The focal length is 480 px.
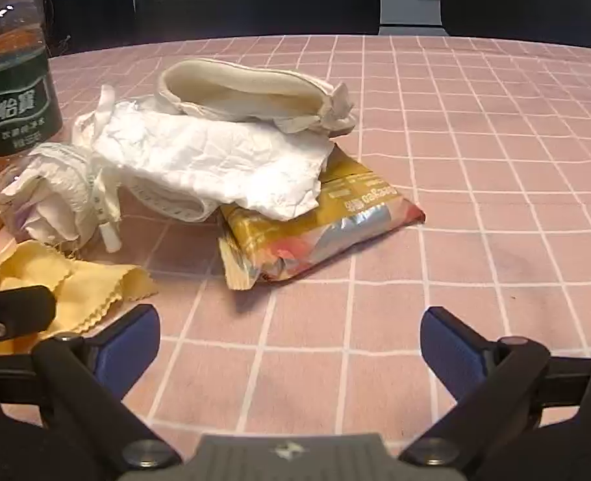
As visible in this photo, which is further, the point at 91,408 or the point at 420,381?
the point at 420,381

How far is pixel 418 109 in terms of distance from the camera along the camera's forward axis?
1.399 ft

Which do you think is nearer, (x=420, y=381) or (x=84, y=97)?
(x=420, y=381)

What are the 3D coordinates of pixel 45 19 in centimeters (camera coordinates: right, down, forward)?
(-154.3, -131.7, 247.1)

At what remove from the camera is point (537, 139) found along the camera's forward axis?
36.7 centimetres

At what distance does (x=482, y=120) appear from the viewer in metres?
0.399

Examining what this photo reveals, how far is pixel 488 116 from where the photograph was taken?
1.328ft

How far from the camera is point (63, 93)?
21.76 inches

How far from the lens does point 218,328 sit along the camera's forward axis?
230 millimetres

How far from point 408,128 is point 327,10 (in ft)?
1.284

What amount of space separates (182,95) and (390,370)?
0.169 metres

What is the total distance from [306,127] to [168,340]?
0.127 m

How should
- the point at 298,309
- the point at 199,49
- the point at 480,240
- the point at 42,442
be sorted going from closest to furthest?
the point at 42,442 → the point at 298,309 → the point at 480,240 → the point at 199,49

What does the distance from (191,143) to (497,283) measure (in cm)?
17.1

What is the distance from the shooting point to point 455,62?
0.531 m

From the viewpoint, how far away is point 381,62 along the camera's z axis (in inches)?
21.19

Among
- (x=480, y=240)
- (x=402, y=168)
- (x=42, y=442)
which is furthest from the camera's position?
(x=402, y=168)

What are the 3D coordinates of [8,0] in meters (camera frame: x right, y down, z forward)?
(-0.168, -0.135, 0.221)

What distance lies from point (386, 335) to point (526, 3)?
66.6 centimetres

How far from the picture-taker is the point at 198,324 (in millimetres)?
233

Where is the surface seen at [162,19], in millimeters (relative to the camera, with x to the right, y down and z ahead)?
(-222, -363, 726)

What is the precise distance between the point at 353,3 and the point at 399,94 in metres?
0.310

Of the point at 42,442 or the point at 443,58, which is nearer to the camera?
the point at 42,442
